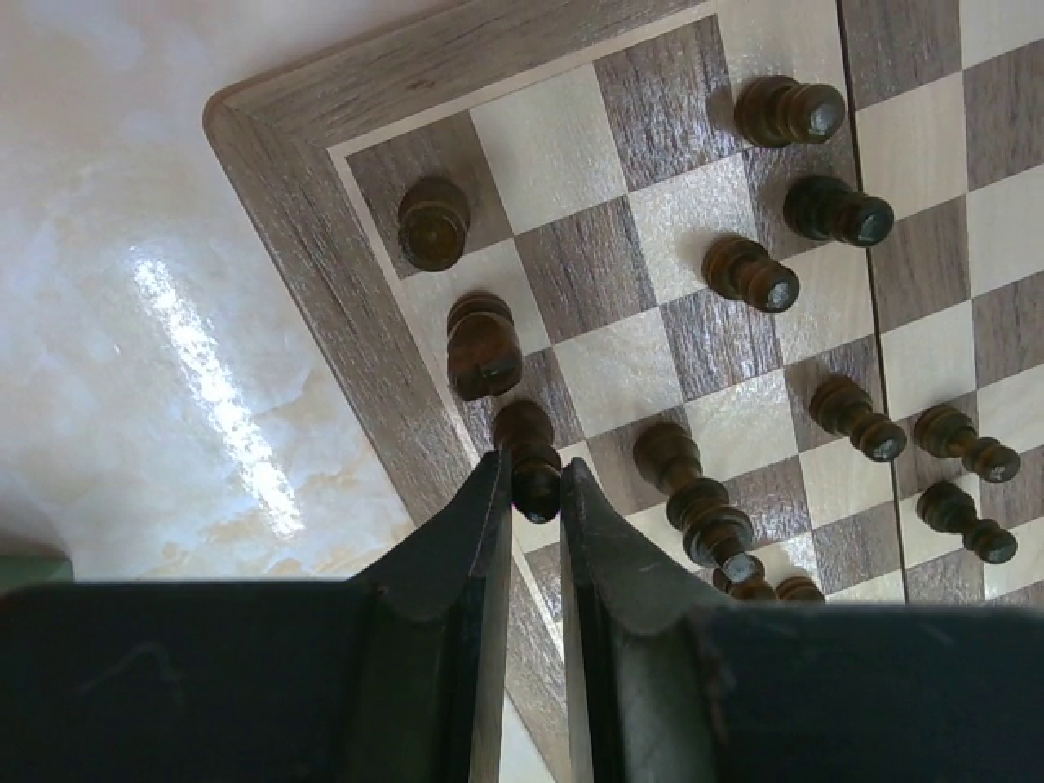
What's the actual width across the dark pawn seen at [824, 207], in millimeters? about 13 millimetres
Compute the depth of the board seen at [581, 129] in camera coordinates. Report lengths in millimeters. about 148 millimetres
